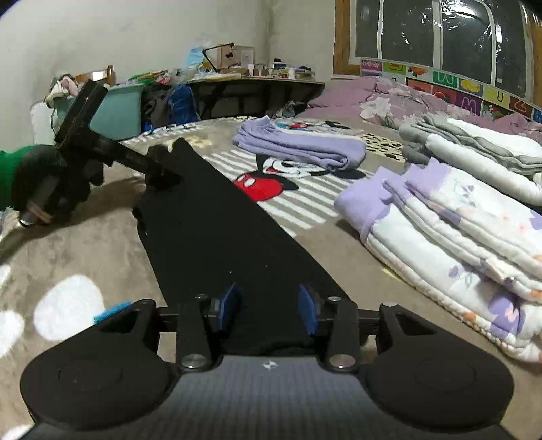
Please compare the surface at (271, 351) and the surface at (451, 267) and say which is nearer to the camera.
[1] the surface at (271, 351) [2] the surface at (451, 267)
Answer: 1
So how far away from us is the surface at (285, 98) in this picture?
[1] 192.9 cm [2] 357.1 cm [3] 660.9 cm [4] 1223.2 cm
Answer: 1
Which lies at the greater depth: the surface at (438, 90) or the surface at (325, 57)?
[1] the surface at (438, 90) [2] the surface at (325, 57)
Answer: 2
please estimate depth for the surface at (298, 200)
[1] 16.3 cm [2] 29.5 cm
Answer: 2
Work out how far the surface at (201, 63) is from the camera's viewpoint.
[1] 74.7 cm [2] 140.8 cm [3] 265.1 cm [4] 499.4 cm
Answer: 2
